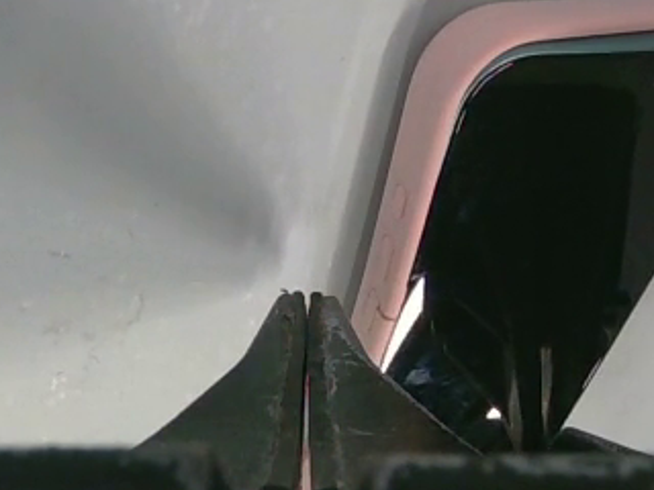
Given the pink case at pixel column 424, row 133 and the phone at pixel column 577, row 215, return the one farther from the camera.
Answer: The phone is further.
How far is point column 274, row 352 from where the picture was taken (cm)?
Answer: Looks like 11.1 cm.
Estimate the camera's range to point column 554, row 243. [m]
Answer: The depth is 0.166 m.
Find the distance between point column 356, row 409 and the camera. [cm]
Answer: Looks like 9.0 cm.
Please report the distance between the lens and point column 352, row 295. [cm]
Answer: The camera is 17.0 cm from point column 352, row 295.
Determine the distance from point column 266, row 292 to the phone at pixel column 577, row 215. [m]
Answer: 0.066 m
